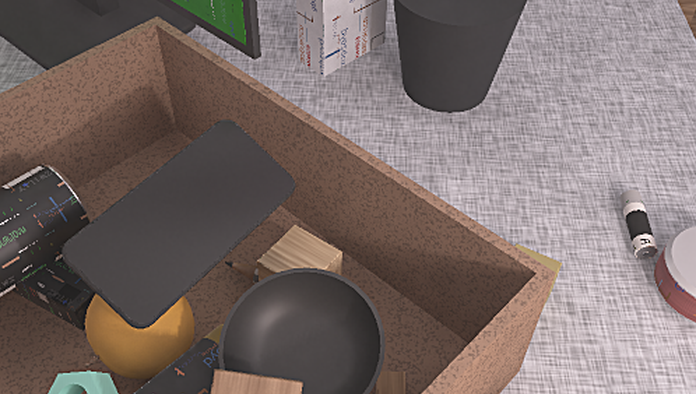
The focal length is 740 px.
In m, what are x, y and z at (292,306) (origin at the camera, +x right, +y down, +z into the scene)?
(-0.037, 0.074, 0.503)

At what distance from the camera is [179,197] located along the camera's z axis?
52.3 centimetres

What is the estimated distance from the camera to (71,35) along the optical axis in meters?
0.81

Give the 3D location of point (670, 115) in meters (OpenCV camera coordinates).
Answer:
(0.329, -0.083, 0.756)

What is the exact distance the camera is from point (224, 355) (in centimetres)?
46.9

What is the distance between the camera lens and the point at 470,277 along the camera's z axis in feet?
1.69

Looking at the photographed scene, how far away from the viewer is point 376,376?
0.45 metres

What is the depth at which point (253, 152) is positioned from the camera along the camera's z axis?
55.6cm

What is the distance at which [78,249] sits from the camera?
0.49 metres

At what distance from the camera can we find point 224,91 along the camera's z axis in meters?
0.62

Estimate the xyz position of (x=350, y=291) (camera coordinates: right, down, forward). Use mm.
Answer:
(1, 62, 488)

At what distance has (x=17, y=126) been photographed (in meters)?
0.59
